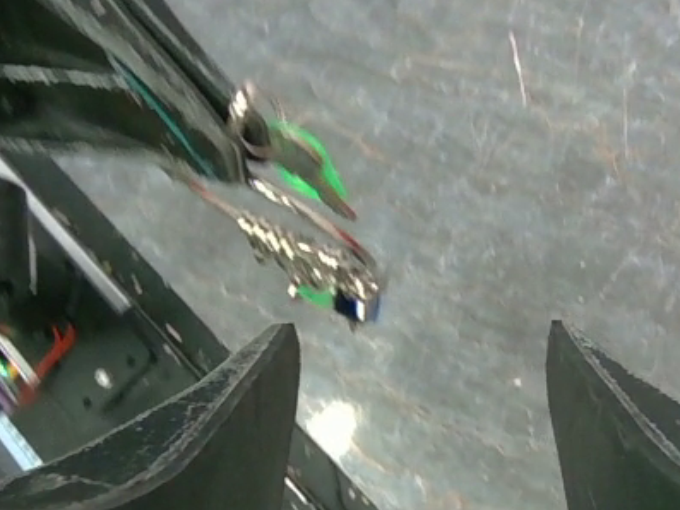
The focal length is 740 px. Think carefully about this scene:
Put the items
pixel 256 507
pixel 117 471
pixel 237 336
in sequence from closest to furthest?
pixel 117 471, pixel 256 507, pixel 237 336

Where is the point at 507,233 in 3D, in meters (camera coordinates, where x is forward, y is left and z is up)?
(0.531, -0.124, 0.016)

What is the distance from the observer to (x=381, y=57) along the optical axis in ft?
1.99

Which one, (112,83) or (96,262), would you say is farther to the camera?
(96,262)

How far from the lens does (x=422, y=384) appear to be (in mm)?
505

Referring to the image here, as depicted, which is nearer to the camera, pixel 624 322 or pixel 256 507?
pixel 256 507

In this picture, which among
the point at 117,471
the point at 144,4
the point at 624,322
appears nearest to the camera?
the point at 117,471

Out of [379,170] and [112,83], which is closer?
[112,83]

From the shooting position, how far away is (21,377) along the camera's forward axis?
56.8cm

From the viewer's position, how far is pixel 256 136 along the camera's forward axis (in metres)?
0.20

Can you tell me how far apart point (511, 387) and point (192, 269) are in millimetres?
253

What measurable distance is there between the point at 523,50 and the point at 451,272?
0.20 m

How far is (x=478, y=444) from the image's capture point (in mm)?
483

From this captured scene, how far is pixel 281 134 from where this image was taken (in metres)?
0.21

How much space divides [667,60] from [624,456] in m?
0.55

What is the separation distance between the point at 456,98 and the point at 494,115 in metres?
0.03

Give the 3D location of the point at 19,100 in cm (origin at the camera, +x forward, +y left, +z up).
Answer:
(22.3, 9.0, 4.4)

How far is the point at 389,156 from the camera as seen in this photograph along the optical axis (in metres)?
0.57

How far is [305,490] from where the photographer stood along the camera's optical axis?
1.670 feet

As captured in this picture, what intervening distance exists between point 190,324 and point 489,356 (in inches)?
8.73

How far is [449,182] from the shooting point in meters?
0.56

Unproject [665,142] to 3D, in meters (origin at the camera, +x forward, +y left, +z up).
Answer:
(0.529, -0.245, 0.085)

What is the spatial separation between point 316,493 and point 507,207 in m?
0.24
